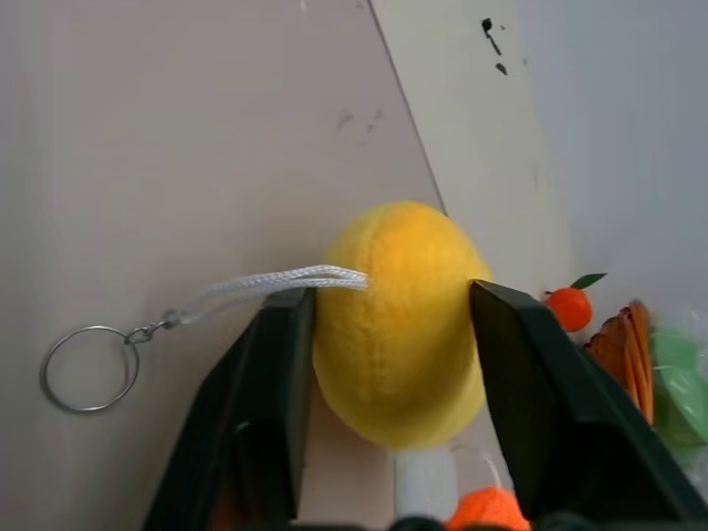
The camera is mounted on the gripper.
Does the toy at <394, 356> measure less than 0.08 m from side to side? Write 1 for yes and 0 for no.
1

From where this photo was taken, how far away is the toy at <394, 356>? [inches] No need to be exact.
about 4 in

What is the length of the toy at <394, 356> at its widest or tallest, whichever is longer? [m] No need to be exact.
about 0.06 m

